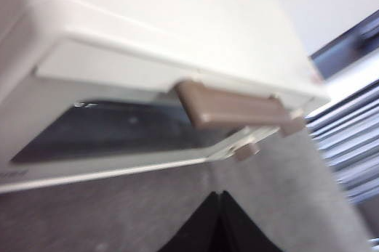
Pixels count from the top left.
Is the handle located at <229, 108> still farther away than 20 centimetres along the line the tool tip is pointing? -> No
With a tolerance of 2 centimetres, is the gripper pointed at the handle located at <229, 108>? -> Yes
